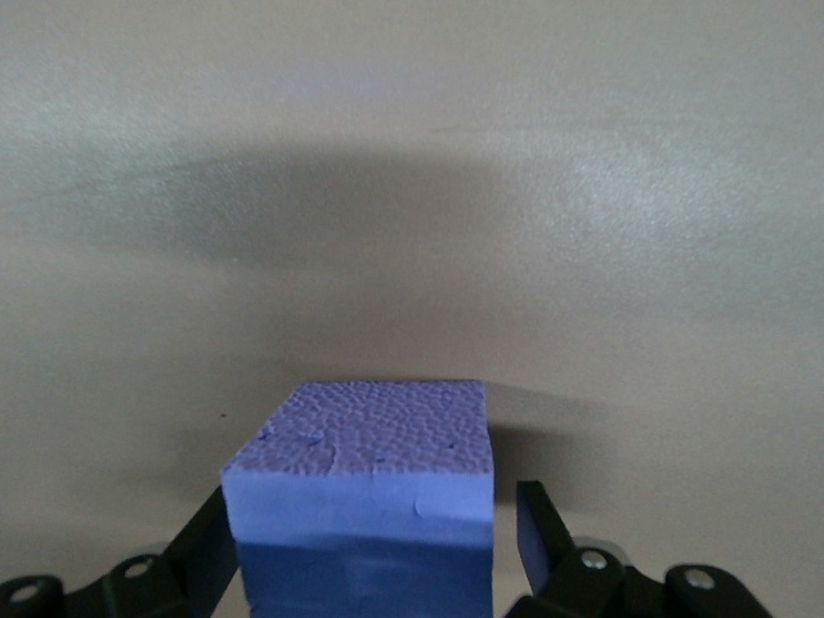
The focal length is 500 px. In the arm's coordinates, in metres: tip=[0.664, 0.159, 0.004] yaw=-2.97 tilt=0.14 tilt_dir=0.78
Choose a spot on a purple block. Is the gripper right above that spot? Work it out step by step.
Purple block: at (358, 495)
Where the gripper would land: (382, 492)
Offset right in the image ~ 0.004 m
Offset up in the image ~ 0.031 m
Image right, in the arm's axes = (cos(yaw), sin(yaw)) = (cos(-2.97), sin(-2.97)) = (-0.985, -0.171)
Image up, in the arm's axes = (-sin(yaw), cos(yaw)) = (0.171, -0.985)
Move = offset right * image right + offset up * image up = 0.004 * (-0.985, -0.171) + 0.031 * (0.171, -0.985) = (0.001, -0.031) m
Target = tip + move = (0.664, 0.159) + (0.001, -0.031) = (0.665, 0.128) m
Length of the move = sqrt(0.001**2 + (-0.031)**2) = 0.031 m
Lined up (within 0.02 m)? 0.031 >= 0.02, so no
